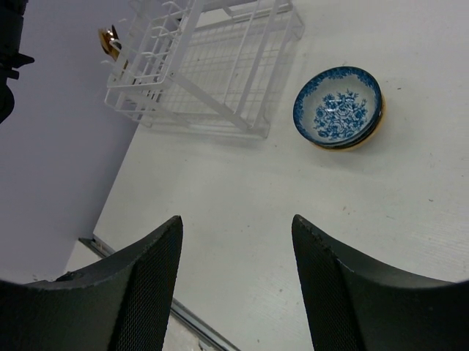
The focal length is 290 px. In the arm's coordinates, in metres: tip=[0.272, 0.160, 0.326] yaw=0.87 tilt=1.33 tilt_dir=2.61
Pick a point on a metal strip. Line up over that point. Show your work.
Metal strip: at (207, 334)
Going straight down, the gripper lands at: (371, 266)
Error right in the image ≈ -0.282 m
Error up in the image ≈ -0.095 m
Image right, in the arm's axes = (cos(yaw), sin(yaw)) = (cos(0.87), sin(0.87)) = (0.645, 0.764)
Image up, in the arm's axes = (-sin(yaw), cos(yaw)) = (-0.764, 0.645)
Move = error right × image right + error up × image up = -0.282 × (0.645, 0.764) + (-0.095) × (-0.764, 0.645) = (-0.109, -0.277) m
New position = tip + move = (0.272, 0.160) + (-0.109, -0.277) = (0.163, -0.117) m
Distance to move = √((-0.109)² + (-0.277)²) = 0.298 m
Lined up before the move (within 0.02 m)? 0.298 ≥ 0.02, so no
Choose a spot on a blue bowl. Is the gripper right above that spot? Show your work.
Blue bowl: at (338, 105)
Going straight down, the gripper lands at: (371, 266)
Error right in the image ≈ 0.001 m
Error up in the image ≈ 0.233 m
Image right, in the arm's axes = (cos(yaw), sin(yaw)) = (cos(0.87), sin(0.87)) = (0.645, 0.764)
Image up, in the arm's axes = (-sin(yaw), cos(yaw)) = (-0.764, 0.645)
Move = error right × image right + error up × image up = 0.001 × (0.645, 0.764) + 0.233 × (-0.764, 0.645) = (-0.177, 0.151) m
New position = tip + move = (0.272, 0.160) + (-0.177, 0.151) = (0.095, 0.311) m
Distance to move = √((-0.177)² + 0.151²) = 0.233 m
Lined up (within 0.02 m)? 0.233 ≥ 0.02, so no
